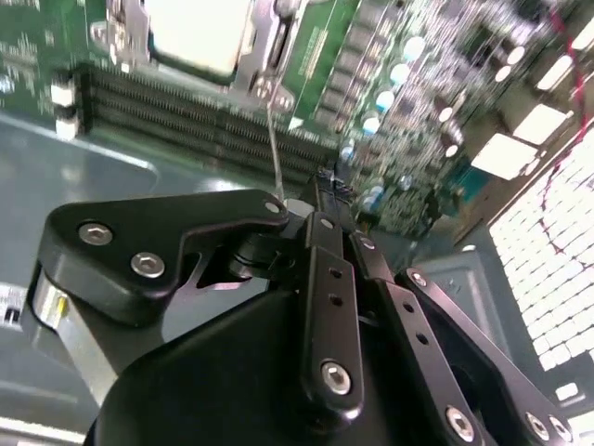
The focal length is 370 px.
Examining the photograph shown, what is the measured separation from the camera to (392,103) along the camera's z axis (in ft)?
0.579

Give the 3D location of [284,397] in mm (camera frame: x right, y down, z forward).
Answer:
(-2, 30, 63)

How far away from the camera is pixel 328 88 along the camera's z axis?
177mm

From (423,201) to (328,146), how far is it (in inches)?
2.78

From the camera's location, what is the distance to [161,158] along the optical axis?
0.727 ft

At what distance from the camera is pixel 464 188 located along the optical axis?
0.679ft

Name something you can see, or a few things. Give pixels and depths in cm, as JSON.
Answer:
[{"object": "cpu cover", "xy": [264, 38], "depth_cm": 16.4}, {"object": "thin silvery locking lever", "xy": [275, 155], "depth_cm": 20.7}]

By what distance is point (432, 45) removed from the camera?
0.538 feet

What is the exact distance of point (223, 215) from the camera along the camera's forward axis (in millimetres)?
97

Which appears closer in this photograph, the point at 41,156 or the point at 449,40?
the point at 449,40

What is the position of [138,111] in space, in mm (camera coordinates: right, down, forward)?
(-86, -60, 200)

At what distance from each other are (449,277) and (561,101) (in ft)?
0.296

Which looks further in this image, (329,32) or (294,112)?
(294,112)

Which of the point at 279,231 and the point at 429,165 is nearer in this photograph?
the point at 279,231

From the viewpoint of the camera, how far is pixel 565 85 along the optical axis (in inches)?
6.10

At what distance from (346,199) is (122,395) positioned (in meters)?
0.113

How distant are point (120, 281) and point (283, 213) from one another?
0.186 ft

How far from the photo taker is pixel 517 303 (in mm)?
155
